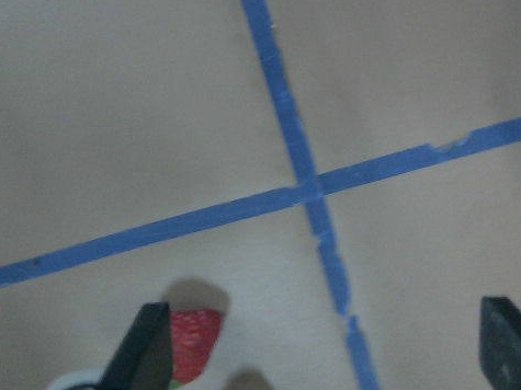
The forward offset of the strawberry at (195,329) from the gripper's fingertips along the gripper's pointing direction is 63 mm.
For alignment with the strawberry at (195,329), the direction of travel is left.
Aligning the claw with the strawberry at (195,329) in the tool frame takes 52 mm left and 39 mm down.
